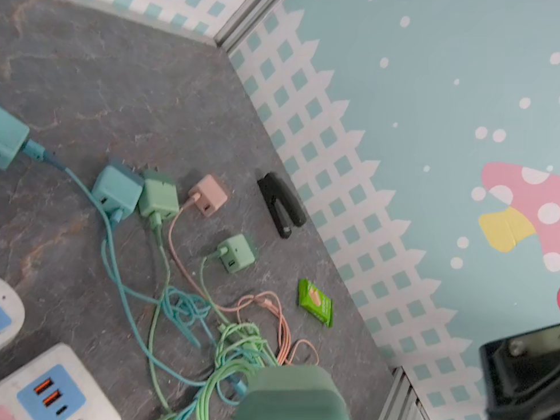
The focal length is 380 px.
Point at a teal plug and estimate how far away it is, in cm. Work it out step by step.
Pixel: (119, 187)
Edges: (104, 210), (131, 171)
Size in pixels = √((131 − 104)² + (210 − 171)²) = 47 px
Real size ≈ 4.8 cm
Depth = focal length × real size / size in pixels = 380 × 4.8 / 47 = 38.8 cm
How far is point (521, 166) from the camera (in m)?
0.62
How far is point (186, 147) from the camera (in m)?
0.54
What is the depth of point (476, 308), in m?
0.70
